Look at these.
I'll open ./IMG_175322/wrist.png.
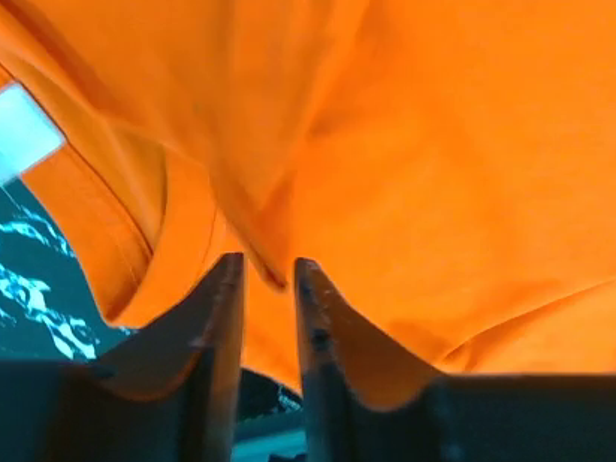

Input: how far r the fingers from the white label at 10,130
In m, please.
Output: About 0.115 metres
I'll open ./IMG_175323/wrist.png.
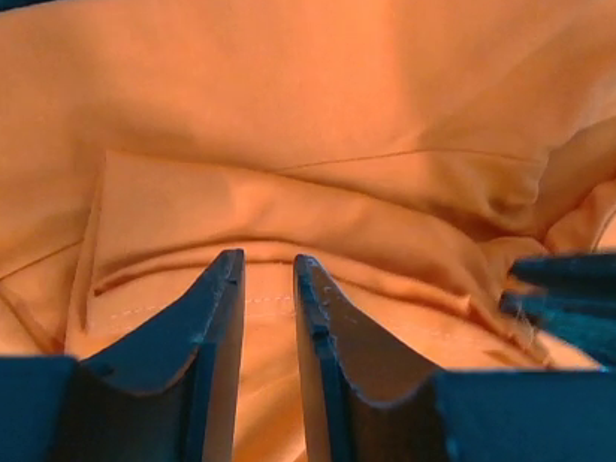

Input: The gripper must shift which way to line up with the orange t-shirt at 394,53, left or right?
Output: Right
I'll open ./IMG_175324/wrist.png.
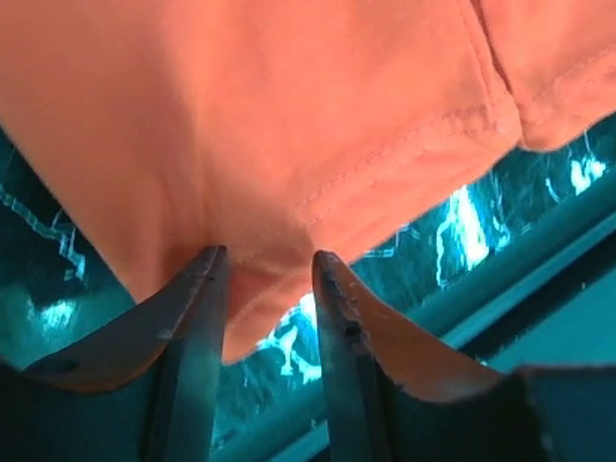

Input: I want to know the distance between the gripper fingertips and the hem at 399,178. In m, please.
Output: About 0.043 metres
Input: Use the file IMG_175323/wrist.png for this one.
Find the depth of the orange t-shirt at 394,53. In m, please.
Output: About 0.197 metres
